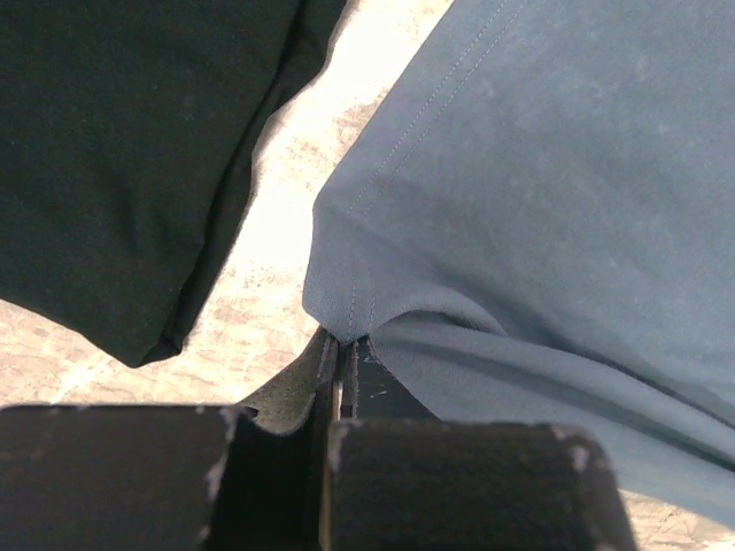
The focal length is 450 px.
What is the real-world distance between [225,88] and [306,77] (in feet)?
0.101

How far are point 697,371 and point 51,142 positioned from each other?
28.5cm

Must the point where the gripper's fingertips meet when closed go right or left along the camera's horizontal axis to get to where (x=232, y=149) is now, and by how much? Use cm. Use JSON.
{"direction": "left", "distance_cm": 4.3}

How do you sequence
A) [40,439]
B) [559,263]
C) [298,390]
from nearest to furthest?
1. [40,439]
2. [298,390]
3. [559,263]

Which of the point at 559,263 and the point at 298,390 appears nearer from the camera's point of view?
the point at 298,390

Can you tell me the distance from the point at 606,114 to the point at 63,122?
0.201 metres

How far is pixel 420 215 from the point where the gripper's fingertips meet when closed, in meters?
0.063

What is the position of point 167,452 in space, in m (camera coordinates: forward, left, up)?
(0.032, 0.014, -0.012)

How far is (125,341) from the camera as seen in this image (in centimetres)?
18.6

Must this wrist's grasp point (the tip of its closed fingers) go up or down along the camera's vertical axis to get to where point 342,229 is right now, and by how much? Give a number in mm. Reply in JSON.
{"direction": "up", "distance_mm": 38}

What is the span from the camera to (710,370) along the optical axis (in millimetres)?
202

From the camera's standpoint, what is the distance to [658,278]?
0.625 ft

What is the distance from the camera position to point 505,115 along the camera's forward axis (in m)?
0.170

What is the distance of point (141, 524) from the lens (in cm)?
2.9

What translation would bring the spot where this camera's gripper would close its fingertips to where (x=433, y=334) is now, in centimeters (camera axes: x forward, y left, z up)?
(4.0, -3.4, -0.6)

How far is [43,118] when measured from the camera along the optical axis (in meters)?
0.162

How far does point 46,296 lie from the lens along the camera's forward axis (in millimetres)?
182

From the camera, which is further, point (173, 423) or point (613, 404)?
point (613, 404)

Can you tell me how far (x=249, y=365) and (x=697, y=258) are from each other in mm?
207

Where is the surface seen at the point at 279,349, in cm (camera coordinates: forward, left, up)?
(21.9, 4.2, -3.5)

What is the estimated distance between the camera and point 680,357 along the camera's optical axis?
200 mm

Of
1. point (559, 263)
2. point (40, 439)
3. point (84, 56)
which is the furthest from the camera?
point (559, 263)

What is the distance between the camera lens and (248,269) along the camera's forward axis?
0.673 ft

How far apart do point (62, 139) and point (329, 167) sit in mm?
99

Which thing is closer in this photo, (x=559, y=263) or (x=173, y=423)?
(x=173, y=423)

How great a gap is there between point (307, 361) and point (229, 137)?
97 millimetres

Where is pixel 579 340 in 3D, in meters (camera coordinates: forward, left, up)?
(0.199, -0.095, -0.028)
